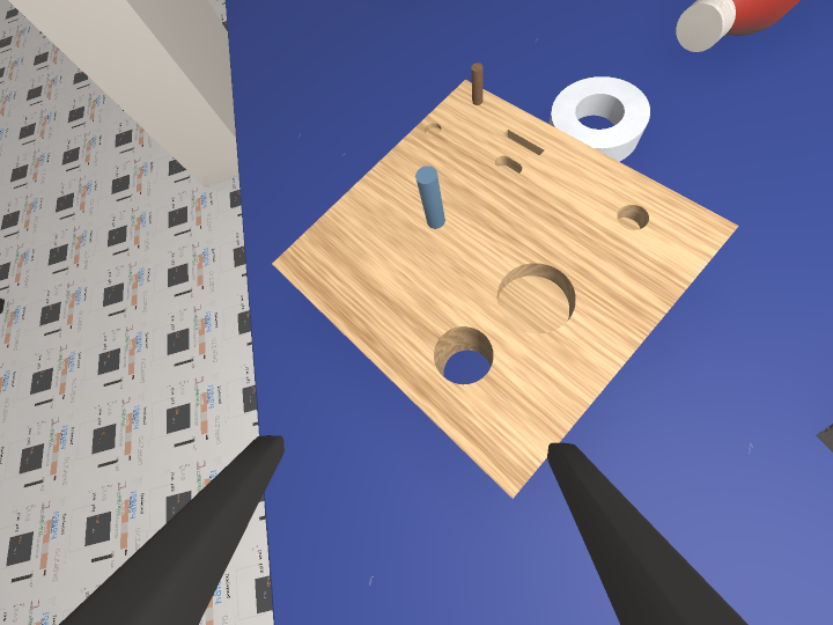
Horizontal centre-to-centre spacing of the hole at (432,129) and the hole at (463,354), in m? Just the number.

0.148

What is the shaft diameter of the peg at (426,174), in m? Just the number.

0.011

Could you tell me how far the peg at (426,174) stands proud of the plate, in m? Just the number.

0.040

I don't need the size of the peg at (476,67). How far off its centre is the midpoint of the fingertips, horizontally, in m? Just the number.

0.213

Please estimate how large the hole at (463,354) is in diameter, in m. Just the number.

0.030

